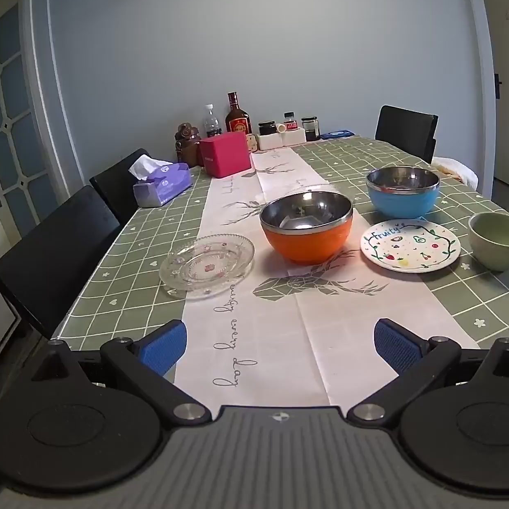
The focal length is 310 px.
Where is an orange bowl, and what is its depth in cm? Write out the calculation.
Position in the image: (307, 233)
Endpoints: (265, 235), (352, 221)
Size in pixels = sqrt((352 - 265)^2 + (235 - 221)^2) = 88 px
Actual size ≈ 11.4 cm
Distance = focal length * actual size / size in pixels = 310 * 11.4 / 88 = 40.2 cm
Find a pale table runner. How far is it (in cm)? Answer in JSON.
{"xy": [279, 337], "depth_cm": 31.9}
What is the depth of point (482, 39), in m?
1.06
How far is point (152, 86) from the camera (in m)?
1.08
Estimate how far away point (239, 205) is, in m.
0.68
